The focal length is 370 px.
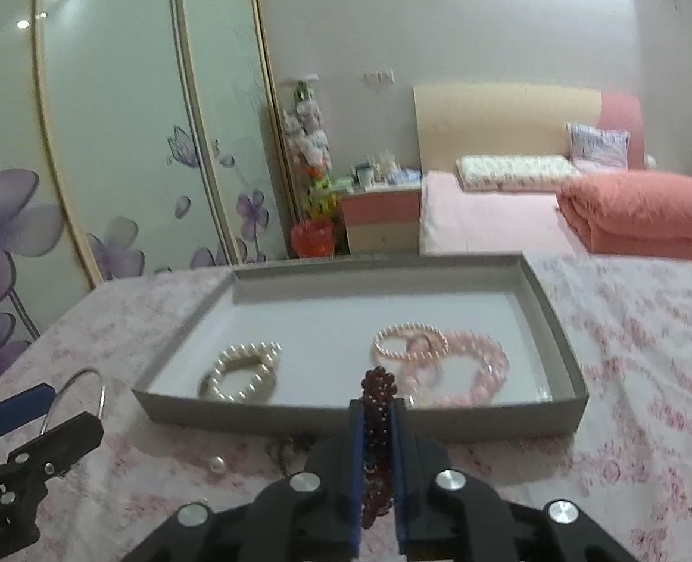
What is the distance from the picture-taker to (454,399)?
224 millimetres

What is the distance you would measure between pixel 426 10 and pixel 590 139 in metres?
1.253

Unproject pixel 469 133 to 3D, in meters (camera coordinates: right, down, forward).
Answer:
(0.717, -0.903, 1.987)

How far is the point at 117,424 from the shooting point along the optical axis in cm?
26.4

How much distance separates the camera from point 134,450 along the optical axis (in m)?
0.235

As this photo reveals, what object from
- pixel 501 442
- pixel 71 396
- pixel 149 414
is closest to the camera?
pixel 501 442

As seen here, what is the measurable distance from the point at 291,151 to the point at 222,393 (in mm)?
2081

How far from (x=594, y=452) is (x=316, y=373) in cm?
21.5

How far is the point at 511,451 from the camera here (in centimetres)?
18.8

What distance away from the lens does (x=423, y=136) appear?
81.28 inches

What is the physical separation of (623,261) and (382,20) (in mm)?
2168

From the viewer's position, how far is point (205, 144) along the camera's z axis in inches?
59.70

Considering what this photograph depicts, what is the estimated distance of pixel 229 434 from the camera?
0.241m

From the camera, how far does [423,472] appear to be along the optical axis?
77 millimetres

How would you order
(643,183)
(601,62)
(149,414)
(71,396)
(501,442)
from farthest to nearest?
(601,62) → (643,183) → (71,396) → (149,414) → (501,442)

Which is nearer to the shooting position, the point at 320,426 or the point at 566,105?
the point at 320,426

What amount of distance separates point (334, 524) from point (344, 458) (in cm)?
2.0

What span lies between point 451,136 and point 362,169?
22.52 inches

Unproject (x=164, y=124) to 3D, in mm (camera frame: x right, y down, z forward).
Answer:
(-756, -665, 1289)

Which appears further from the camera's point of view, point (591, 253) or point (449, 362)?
point (591, 253)

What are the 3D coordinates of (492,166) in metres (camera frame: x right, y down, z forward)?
(0.766, -0.630, 1.789)

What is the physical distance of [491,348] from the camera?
0.259m

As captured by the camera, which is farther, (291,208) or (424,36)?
(291,208)
